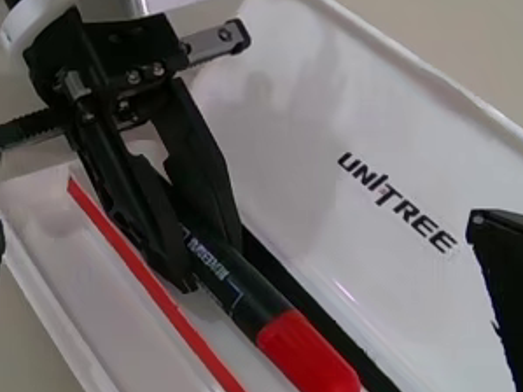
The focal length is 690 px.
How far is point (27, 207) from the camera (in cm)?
27.6
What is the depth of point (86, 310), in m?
0.26
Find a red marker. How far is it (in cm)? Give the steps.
Pixel: (275, 328)
Edge pixels: (246, 335), (285, 297)
Span in the image = √((285 − 246)² + (335 − 297)²) = 54 px
Real span ≈ 1.9 cm
Distance = focal length × real span / span in the image = 690 × 1.9 / 54 = 24.3 cm
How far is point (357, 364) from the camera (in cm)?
24.1
